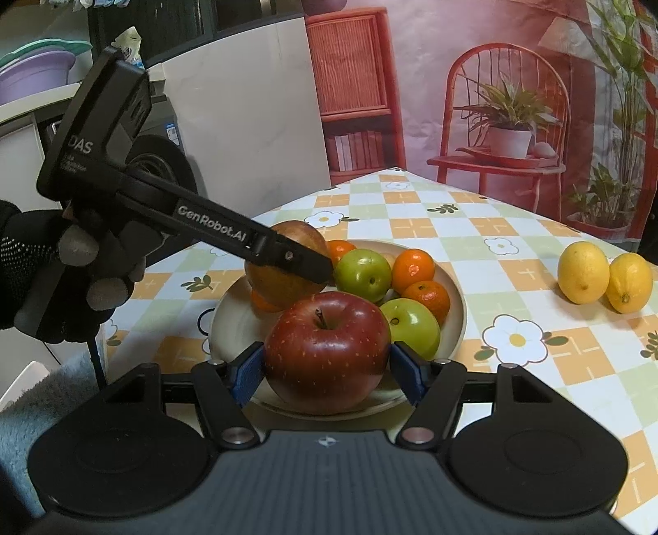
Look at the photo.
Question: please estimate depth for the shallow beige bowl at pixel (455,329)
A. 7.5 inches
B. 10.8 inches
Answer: A. 7.5 inches

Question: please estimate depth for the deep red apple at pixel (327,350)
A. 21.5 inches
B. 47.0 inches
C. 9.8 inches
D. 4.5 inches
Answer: D. 4.5 inches

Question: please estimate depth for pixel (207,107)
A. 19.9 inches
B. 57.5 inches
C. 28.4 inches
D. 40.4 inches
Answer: D. 40.4 inches

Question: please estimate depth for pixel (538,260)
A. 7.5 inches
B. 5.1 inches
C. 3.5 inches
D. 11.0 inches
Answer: D. 11.0 inches

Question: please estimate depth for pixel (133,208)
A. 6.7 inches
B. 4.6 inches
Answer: B. 4.6 inches

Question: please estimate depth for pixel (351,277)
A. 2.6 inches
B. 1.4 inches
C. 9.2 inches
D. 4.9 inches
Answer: C. 9.2 inches

